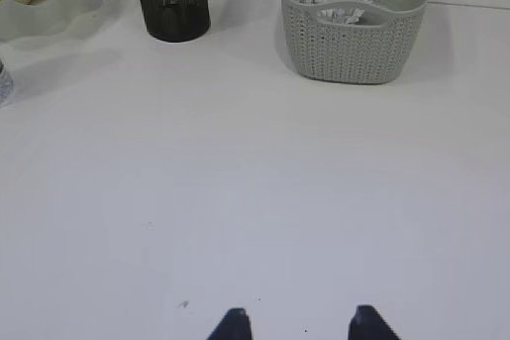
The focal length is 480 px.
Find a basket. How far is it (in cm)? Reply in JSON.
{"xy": [355, 45], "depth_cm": 49.6}
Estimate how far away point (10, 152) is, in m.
0.469
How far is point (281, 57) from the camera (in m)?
0.577
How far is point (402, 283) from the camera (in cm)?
38.2
